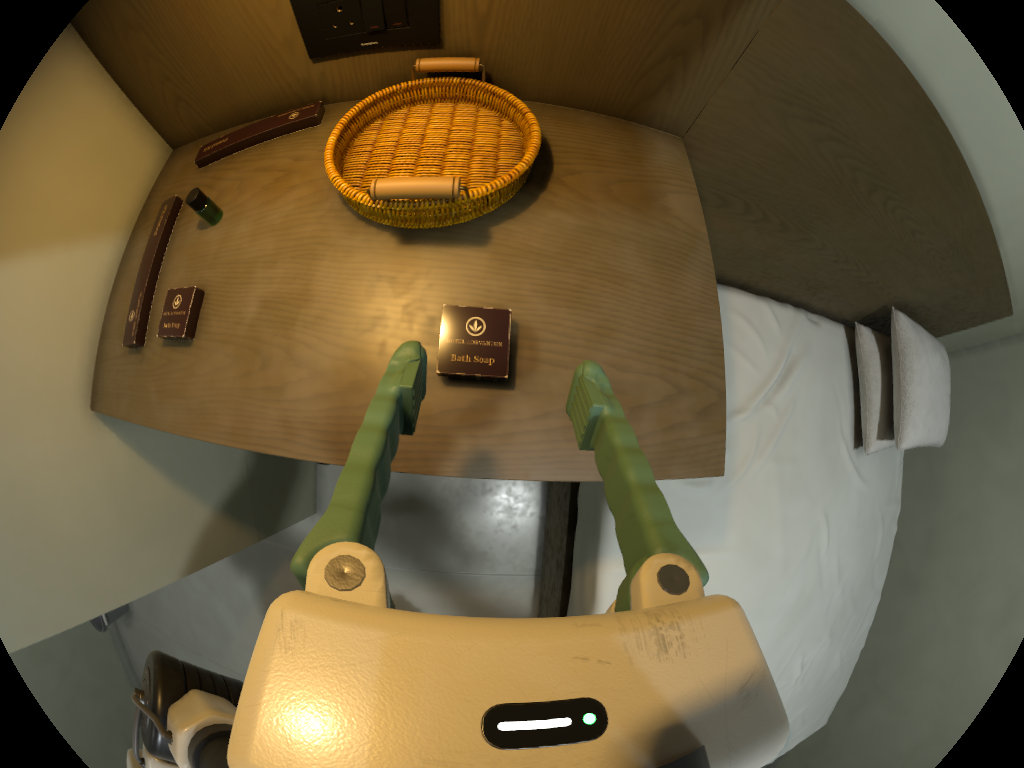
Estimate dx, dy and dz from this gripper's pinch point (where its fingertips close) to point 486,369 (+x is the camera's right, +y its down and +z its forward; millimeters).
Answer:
(-12, -9, 74)

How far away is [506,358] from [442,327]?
0.053 metres

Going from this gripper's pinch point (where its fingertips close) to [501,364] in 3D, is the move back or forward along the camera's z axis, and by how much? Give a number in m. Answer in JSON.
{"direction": "forward", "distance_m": 0.076}

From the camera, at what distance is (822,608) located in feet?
2.058

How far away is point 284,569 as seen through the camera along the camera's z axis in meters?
0.951

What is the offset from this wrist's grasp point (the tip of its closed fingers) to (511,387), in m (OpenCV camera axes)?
(0.006, 0.004, 0.092)

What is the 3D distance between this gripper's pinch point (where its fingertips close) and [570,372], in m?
0.112

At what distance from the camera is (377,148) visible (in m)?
0.280

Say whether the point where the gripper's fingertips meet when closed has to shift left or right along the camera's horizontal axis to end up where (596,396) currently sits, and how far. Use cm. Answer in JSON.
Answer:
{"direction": "right", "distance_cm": 4.4}

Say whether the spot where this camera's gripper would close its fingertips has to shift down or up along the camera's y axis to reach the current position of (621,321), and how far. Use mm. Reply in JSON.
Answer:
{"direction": "up", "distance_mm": 53}

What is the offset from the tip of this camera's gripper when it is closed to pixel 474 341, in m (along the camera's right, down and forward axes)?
(-0.021, -0.030, 0.075)

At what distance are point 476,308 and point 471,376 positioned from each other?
5.2 cm

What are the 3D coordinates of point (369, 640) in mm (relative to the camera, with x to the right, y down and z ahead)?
(-23, 41, 41)

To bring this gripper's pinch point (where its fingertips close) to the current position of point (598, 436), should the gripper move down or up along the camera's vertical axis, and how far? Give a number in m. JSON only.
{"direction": "down", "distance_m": 0.025}

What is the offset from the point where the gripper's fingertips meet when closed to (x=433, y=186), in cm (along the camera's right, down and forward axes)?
(-5.0, -13.9, 3.7)

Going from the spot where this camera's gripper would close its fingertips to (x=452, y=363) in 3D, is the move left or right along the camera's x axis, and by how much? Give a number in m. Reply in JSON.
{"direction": "left", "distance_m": 0.037}

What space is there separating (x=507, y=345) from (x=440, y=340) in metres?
0.050

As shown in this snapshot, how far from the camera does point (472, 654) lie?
4.3 centimetres

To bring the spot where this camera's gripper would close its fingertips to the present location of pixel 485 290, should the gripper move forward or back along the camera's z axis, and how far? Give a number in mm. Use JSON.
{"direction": "forward", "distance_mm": 100}

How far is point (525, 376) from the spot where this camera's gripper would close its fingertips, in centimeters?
9.6
